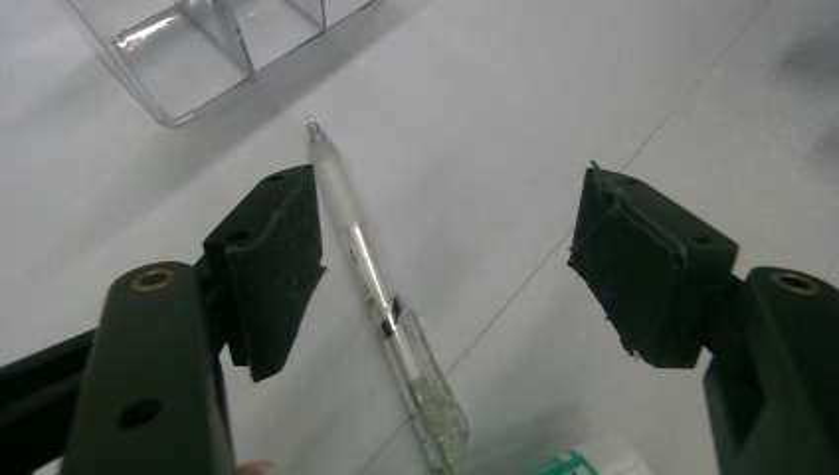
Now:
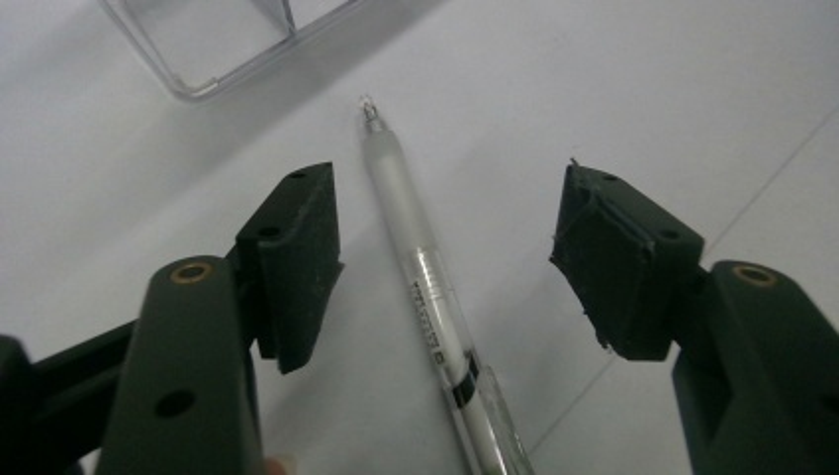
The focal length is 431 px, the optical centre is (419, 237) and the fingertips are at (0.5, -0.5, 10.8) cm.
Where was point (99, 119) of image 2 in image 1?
[100, 145]
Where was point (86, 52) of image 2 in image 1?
[88, 95]
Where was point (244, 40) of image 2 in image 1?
[214, 80]
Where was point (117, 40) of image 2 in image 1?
[113, 85]
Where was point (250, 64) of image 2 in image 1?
[219, 98]
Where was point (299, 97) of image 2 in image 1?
[259, 121]
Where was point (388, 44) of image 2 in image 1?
[328, 77]
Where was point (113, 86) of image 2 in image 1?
[111, 119]
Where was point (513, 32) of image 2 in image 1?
[426, 64]
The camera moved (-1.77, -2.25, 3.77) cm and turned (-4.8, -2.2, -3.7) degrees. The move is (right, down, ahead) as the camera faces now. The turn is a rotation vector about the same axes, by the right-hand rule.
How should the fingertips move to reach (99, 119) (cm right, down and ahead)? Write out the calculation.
Same point in image 1: (100, 145)
Lens distortion: small
Corrected for the turn = (100, 145) rotated by (4.8, 2.2, 3.7) degrees = (126, 90)
Shift in y = 90 - 119 = -29 px
Pixels from centre = 90 - 237 = -147 px
Depth = (focal length × move down - pixels from centre × move ahead) / shift = (431 × (-2.25) - (-147) × 3.77) / (-29) = (-969.75 - (-554.19)) / (-29) = -415.56 / (-29) = 14.3 cm
Right of the camera = (x - centre x) × depth / focal length = (99 - 419) × 14.3 / 431 = -10.6 cm
Down from the camera = (y - centre y) × depth / focal length = (119 - 237) × 14.3 / 431 = -3.9 cm
Offset = (right, down, depth) - fingertips = (-10.6, -3.9, 14.3) - (0.5, -0.5, 10.8) = (-11.1, -3.4, 3.5) cm
Is that point where the fingertips would close? no
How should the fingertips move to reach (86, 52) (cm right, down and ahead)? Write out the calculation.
Same point in image 1: (88, 95)
Lens distortion: small
Corrected for the turn = (88, 95) rotated by (4.8, 2.2, 3.7) degrees = (114, 37)
Shift in x = 114 - 86 = 28 px
Pixels from centre = 114 - 419 = -305 px
Depth = (focal length × move right - pixels from centre × move ahead) / shift = (431 × (-1.77) - (-305) × 3.77) / 28 = (-762.87 - (-1149.85)) / 28 = 386.98 / 28 = 13.8 cm
Right of the camera ≈ -10.8 cm
Down from the camera ≈ -6.0 cm
Offset = (right, down, depth) - fingertips = (-10.8, -6.0, 13.8) - (0.5, -0.5, 10.8) = (-11.3, -5.5, 3.0) cm
Is that point where the fingertips would close? no
